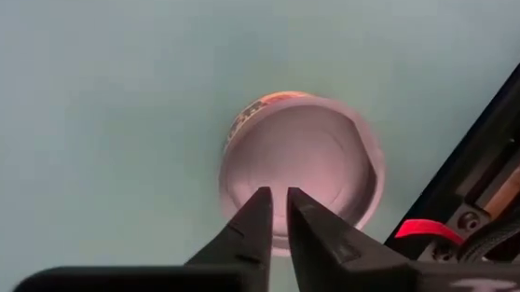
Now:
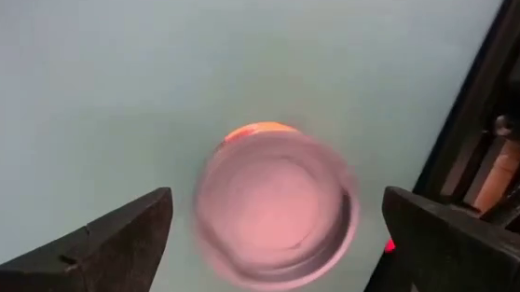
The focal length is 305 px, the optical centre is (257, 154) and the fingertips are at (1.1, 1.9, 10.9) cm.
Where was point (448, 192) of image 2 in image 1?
[463, 192]
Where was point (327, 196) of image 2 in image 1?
[354, 165]
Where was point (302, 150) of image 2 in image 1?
[332, 118]
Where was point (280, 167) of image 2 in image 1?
[309, 134]
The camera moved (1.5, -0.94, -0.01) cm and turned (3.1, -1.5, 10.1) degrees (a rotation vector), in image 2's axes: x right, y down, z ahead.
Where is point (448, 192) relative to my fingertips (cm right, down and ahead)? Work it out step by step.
Match in image 1: (463, 192)
Lens distortion: small
Corrected for the turn = (463, 192) rotated by (-3.1, 1.5, -10.1) degrees = (481, 171)
Shift in x = 481 - 448 = 33 px
Pixels from centre = 481 - 257 = 224 px
Depth = (focal length * move right - pixels from centre * move ahead) / shift = (305 * 1.5 - 224 * (-0.01)) / 33 = (457.5 - (-2.24)) / 33 = 459.74 / 33 = 13.9 cm
Right of the camera = (x - centre x) * depth / focal length = (448 - 257) * 13.9 / 305 = 8.7 cm
Down from the camera = (y - centre y) * depth / focal length = (192 - 154) * 13.9 / 305 = 1.7 cm
Offset = (right, down, depth) - fingertips = (8.7, 1.7, 13.9) - (1.1, 1.9, 10.9) = (7.6, -0.2, 3.0) cm
Between the fingers? no
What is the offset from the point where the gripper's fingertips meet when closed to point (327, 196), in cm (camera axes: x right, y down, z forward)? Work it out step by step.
Match in image 1: (354, 165)
Lens distortion: small
Corrected for the turn = (354, 165) rotated by (-3.1, 1.5, -10.1) degrees = (365, 164)
Shift in x = 365 - 327 = 38 px
Pixels from centre = 365 - 257 = 108 px
Depth = (focal length * move right - pixels from centre * move ahead) / shift = (305 * 1.5 - 108 * (-0.01)) / 38 = (457.5 - (-1.08)) / 38 = 458.58 / 38 = 12.1 cm
Right of the camera = (x - centre x) * depth / focal length = (327 - 257) * 12.1 / 305 = 2.8 cm
Down from the camera = (y - centre y) * depth / focal length = (196 - 154) * 12.1 / 305 = 1.7 cm
Offset = (right, down, depth) - fingertips = (2.8, 1.7, 12.1) - (1.1, 1.9, 10.9) = (1.7, -0.2, 1.2) cm
Between the fingers? maybe
